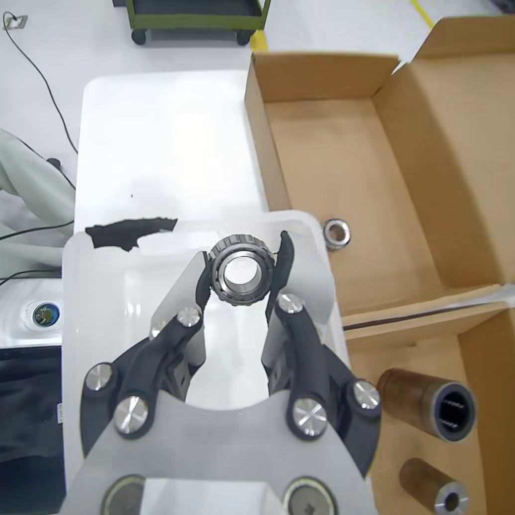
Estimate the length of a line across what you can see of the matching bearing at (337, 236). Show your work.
Real size ≈ 3.6 cm
Opposite edges: (332, 218), (341, 248)
Size in pixels = sqrt((341 - 332)^2 + (248 - 218)^2) = 31 px
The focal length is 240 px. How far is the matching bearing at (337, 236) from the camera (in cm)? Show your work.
Distance from the camera = focal length * real size / size in pixels = 240 * 3.6 / 31 = 27.9 cm
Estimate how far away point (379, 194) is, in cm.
30.3
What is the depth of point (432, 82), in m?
0.28
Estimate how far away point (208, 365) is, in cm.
24.2
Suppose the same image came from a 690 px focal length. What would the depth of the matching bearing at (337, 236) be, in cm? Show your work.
Distance from the camera = focal length * real size / size in pixels = 690 * 3.6 / 31 = 80.1 cm
